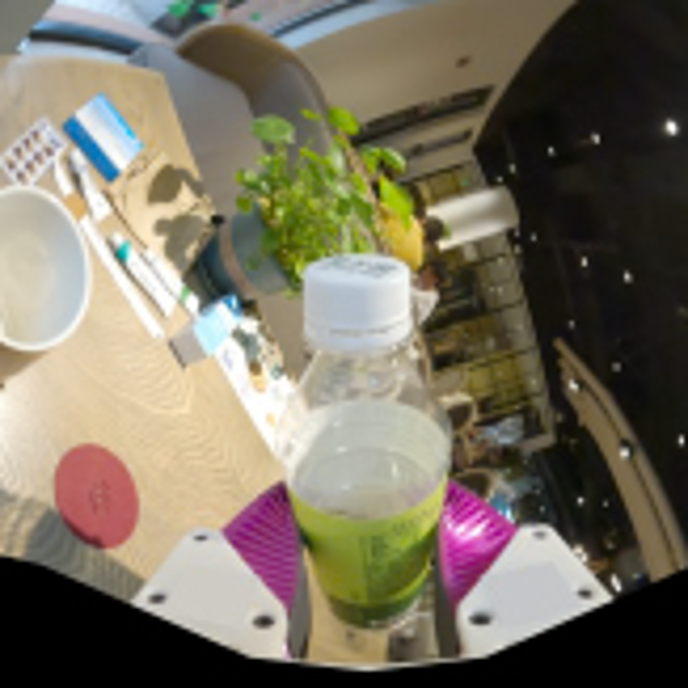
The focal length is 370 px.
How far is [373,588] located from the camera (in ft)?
0.361

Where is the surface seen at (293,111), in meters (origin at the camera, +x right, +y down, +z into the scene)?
(-0.202, -0.852, 1.158)

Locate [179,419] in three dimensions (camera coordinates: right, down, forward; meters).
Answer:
(-0.179, 0.082, 0.366)

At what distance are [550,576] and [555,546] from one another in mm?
14

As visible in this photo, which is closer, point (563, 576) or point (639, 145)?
point (563, 576)

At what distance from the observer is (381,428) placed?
9.3 cm

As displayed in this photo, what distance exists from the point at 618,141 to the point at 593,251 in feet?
4.802

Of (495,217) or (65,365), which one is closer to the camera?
(65,365)

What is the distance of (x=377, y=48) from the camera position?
4.971 feet

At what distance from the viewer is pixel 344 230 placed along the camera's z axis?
0.445m

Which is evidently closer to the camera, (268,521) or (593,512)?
(268,521)

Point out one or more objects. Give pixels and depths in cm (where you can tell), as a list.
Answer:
- pale tabletop [65, 394]: 23.7 cm
- white cap [360, 297]: 8.4 cm
- bowl [23, 276]

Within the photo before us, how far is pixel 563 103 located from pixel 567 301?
2686 mm

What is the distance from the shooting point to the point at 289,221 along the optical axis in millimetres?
414

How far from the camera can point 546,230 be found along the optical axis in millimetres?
4186

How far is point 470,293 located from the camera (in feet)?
19.598

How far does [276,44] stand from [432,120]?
3.514 metres

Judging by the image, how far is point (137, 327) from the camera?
0.343 m
